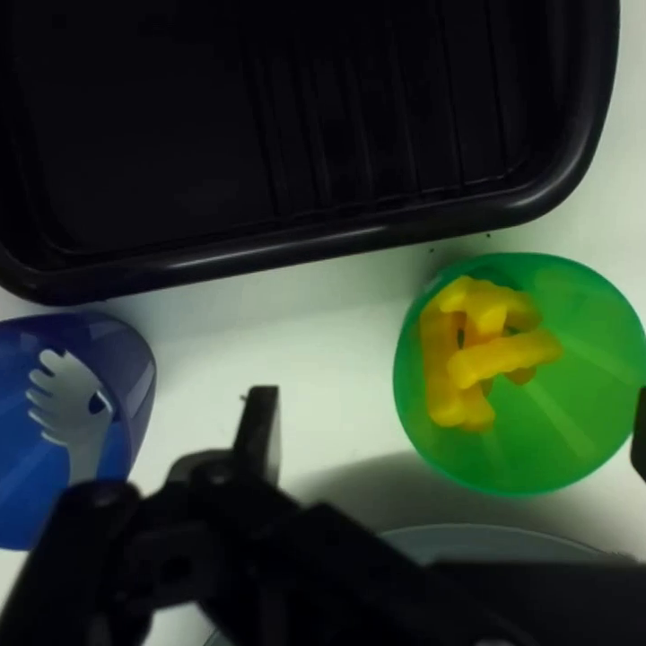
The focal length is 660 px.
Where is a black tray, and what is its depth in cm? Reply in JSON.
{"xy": [163, 142], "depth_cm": 26.4}
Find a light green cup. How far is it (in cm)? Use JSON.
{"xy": [562, 429], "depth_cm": 22.9}
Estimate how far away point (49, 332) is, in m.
0.215
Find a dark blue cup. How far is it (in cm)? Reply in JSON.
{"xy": [23, 402], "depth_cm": 27.0}
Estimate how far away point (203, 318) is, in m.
0.282
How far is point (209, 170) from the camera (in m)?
0.265
